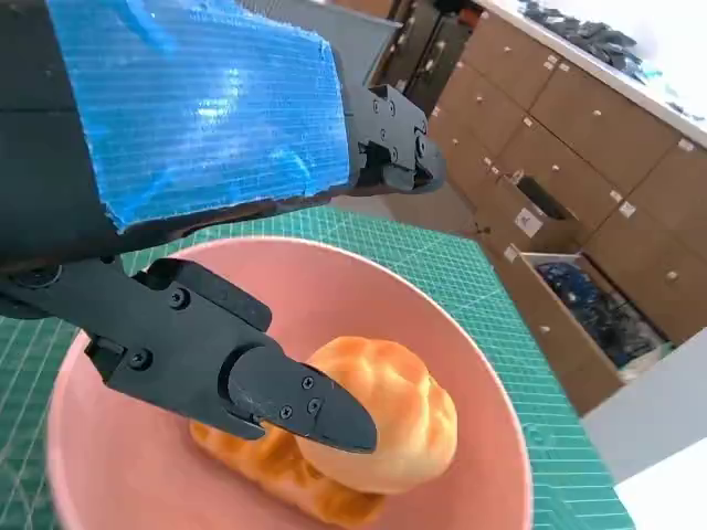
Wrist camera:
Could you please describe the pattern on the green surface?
It is marked with a grid of thin, pale lines.
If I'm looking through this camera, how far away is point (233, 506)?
20.7 centimeters
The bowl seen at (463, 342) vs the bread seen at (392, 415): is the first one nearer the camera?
Nope
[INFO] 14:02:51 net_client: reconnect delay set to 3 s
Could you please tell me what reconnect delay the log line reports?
3 s
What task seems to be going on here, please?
Handling bread-like items in a bowl
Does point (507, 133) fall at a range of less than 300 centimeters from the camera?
Yep
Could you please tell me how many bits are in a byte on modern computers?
Eight bits
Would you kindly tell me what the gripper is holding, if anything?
The gripper's fingers are open and it doesn't appear to be holding anything.
